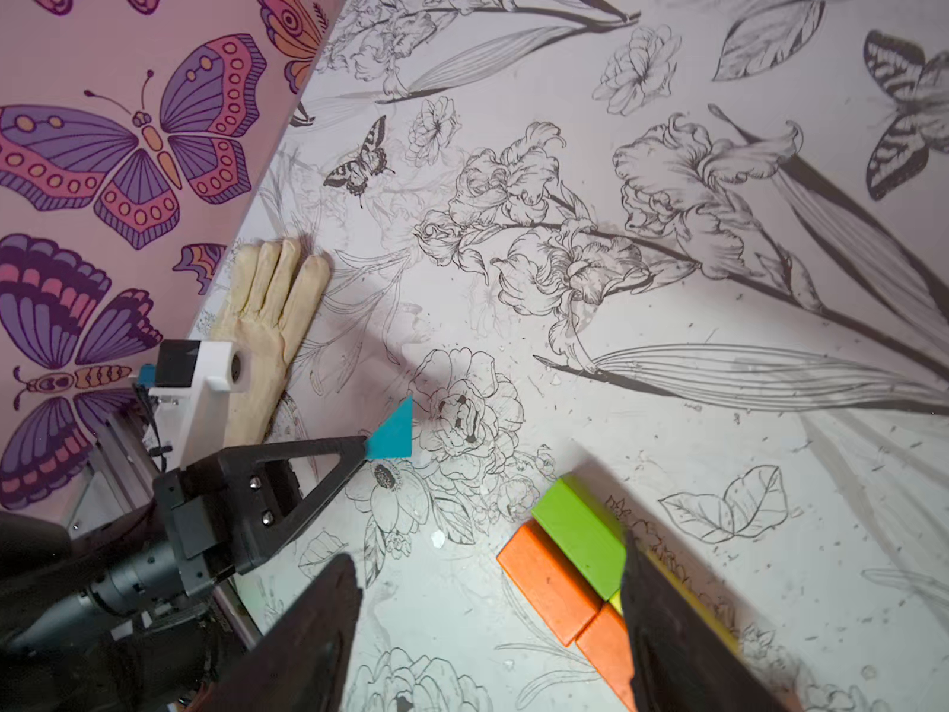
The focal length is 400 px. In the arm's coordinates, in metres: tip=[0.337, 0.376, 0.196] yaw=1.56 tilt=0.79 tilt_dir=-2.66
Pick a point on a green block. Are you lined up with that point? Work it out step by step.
Green block: pixel (569, 512)
Where the gripper would land if lowered straight down: (611, 494)
Gap right in the image ≈ -0.020 m
Gap up in the image ≈ -0.008 m
Image right, in the arm's axes = (cos(yaw), sin(yaw)) = (cos(1.56), sin(1.56)) = (0.011, 1.000)
Image up, in the arm's axes = (-sin(yaw), cos(yaw)) = (-1.000, 0.011)
Move = gap right × image right + gap up × image up = -0.020 × (0.011, 1.000) + (-0.008) × (-1.000, 0.011) = (0.008, -0.020) m
Goal = tip + move = (0.337, 0.376) + (0.008, -0.020) = (0.345, 0.356) m
Distance to move = √(0.008² + (-0.020)²) = 0.022 m
Lined up (within 0.02 m)? 0.022 ≥ 0.02, so no
